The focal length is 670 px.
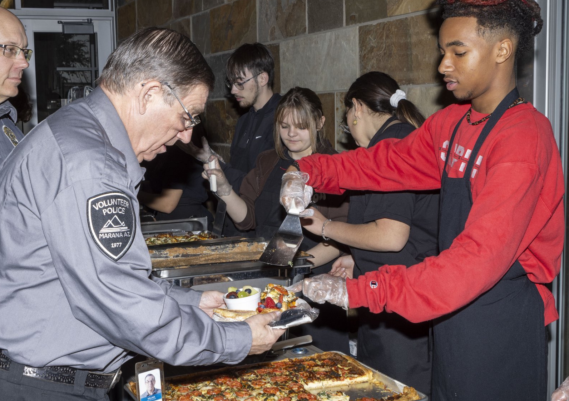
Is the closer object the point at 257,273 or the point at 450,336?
the point at 450,336

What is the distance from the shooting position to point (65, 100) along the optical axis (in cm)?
745

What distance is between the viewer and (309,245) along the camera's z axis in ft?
11.1

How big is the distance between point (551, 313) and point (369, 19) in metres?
2.11

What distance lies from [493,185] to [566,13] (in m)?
1.24

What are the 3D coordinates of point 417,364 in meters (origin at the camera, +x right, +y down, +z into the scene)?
(0.54, 0.66, 2.68)

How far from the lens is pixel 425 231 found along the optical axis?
2614 millimetres

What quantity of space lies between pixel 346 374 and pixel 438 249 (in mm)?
589

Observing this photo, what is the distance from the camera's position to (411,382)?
2.69m

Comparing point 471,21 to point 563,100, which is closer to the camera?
point 471,21

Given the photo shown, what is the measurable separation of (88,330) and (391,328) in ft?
4.97

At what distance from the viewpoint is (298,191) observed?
2.43 m

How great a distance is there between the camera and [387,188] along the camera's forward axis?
8.12 feet

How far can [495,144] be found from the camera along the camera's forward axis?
1.85 metres

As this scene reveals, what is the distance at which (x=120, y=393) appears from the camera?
3.62 m

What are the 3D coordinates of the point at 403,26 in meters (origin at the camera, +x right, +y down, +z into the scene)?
(0.60, -0.87, 3.33)

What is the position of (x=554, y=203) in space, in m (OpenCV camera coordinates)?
(0.76, 0.01, 1.86)

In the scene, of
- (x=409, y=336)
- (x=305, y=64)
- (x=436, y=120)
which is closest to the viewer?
(x=436, y=120)

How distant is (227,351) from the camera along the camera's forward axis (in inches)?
64.0

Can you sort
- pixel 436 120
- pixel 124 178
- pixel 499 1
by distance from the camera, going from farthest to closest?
1. pixel 436 120
2. pixel 499 1
3. pixel 124 178

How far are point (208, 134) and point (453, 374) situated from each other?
407 cm

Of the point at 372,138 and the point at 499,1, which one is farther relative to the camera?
the point at 372,138

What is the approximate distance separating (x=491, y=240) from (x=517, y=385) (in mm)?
533
